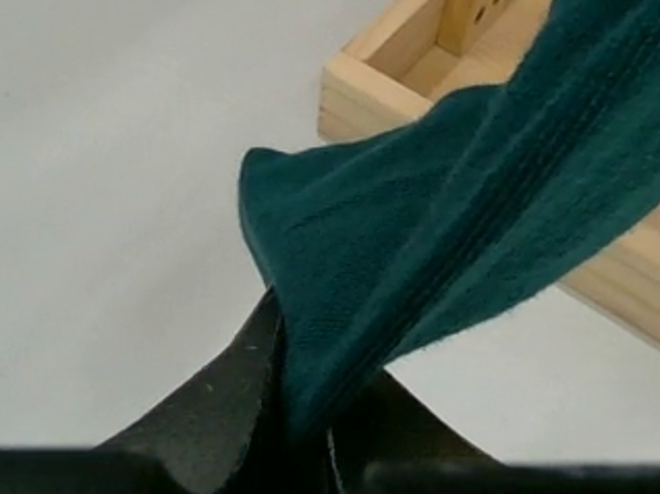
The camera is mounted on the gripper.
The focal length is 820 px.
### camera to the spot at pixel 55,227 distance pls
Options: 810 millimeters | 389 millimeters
389 millimeters

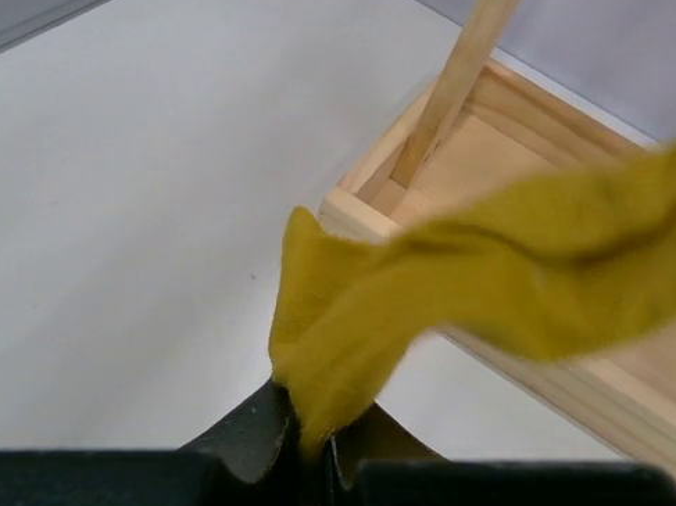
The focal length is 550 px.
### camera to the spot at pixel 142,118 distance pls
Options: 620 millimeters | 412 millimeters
412 millimeters

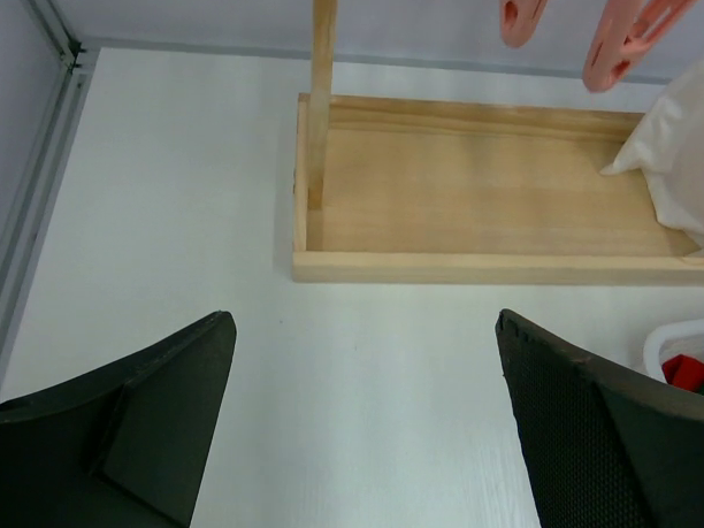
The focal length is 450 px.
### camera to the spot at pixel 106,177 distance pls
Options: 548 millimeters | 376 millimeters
548 millimeters

